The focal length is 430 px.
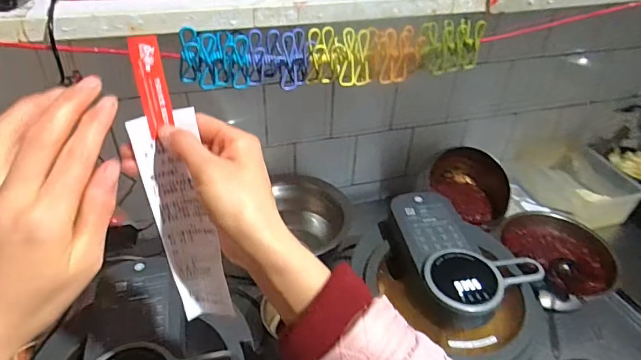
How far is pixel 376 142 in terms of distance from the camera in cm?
109.1

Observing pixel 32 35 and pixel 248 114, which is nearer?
pixel 32 35

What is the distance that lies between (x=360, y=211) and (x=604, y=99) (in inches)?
31.37

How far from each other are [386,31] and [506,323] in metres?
0.496

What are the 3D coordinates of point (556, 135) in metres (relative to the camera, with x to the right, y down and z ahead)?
(0.715, -0.134, 1.289)

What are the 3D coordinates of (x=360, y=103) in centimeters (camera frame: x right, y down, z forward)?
(9.5, -17.9, 100.1)

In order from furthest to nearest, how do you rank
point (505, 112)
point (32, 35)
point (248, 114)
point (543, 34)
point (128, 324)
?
point (505, 112) → point (543, 34) → point (248, 114) → point (128, 324) → point (32, 35)

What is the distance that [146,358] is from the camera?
0.537 metres

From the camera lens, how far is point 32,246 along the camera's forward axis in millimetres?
234

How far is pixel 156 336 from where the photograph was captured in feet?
1.899

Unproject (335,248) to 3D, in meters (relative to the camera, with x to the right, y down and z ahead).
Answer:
(0.033, 0.149, 0.929)

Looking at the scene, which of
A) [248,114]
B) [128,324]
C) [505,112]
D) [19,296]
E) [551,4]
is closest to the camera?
[19,296]

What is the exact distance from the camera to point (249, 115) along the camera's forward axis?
3.004 feet

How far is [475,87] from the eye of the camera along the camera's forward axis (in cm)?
108.5

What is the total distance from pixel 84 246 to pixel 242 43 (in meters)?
0.228

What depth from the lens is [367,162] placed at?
1.111m

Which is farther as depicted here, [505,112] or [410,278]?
[505,112]

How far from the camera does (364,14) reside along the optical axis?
416mm

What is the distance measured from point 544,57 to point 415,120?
1.248ft

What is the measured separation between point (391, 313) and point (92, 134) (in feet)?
0.792

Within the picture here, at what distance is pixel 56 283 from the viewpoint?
0.810 ft

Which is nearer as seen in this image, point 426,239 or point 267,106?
point 426,239

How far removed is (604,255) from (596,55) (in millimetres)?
559
